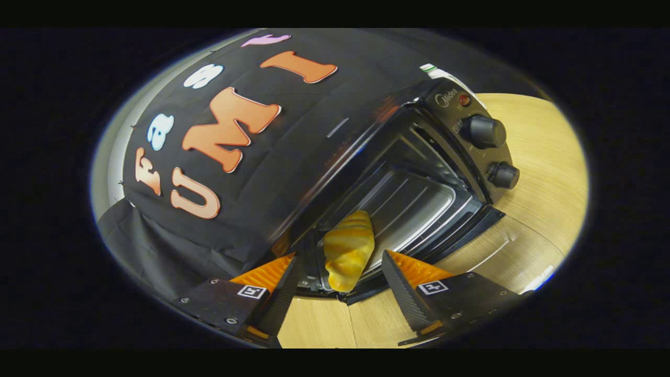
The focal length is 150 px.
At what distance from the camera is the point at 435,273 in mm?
80

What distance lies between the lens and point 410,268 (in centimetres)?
9.6

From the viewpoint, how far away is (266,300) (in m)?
0.068

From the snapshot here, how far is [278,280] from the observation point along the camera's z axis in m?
0.094

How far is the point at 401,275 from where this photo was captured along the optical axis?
0.298 ft

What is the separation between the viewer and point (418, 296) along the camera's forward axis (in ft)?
0.200

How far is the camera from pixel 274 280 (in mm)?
92
